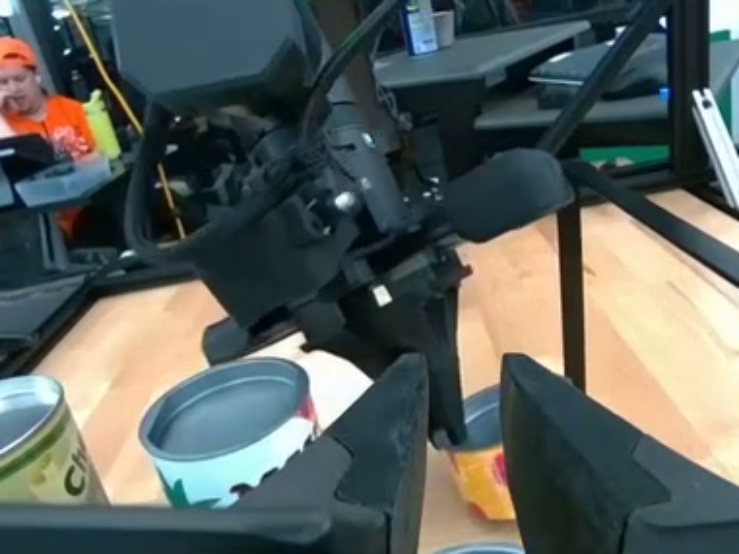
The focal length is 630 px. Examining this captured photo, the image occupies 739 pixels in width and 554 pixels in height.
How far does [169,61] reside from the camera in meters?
0.201

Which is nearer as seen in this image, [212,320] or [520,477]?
[520,477]

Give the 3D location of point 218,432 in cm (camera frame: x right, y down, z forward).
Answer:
(-5.7, 6.0, 24.4)

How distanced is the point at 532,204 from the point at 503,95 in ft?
3.033

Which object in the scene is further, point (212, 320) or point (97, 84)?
point (97, 84)

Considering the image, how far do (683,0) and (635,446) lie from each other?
0.713 m

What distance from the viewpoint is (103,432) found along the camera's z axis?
489 mm

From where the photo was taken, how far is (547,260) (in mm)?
616

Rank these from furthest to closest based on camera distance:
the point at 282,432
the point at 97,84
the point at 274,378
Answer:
the point at 97,84, the point at 274,378, the point at 282,432

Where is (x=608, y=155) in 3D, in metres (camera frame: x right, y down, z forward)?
(0.350, -0.178, 0.900)

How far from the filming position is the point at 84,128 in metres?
2.776

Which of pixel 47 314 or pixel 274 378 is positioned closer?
pixel 274 378

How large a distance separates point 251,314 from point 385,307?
6.1 cm

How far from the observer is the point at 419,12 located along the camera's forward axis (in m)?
1.287

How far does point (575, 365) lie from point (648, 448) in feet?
0.832

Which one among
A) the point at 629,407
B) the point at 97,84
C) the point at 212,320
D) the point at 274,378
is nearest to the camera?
the point at 274,378

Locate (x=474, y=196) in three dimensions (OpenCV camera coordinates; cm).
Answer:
(4.0, -3.0, 23.5)

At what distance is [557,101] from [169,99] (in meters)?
0.868

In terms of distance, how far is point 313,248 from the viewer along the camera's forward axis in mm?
220

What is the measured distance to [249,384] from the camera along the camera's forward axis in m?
0.266

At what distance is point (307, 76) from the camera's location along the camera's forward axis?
0.228 m

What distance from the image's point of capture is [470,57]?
1.168m
